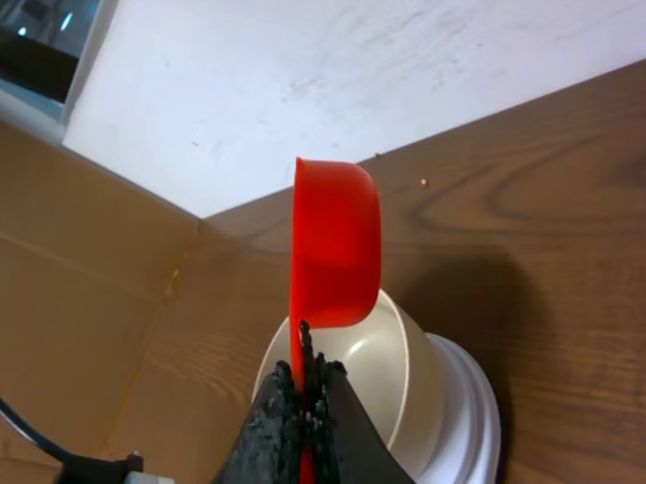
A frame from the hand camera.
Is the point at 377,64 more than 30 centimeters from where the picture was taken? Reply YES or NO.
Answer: YES
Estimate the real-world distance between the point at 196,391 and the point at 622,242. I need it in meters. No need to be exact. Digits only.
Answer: 0.61
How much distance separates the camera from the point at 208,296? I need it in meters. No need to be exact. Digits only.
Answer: 0.84
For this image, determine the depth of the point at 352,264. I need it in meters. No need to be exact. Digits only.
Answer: 0.10
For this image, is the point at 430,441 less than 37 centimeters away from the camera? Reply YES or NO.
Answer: YES
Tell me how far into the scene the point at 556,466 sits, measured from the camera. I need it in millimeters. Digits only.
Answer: 286
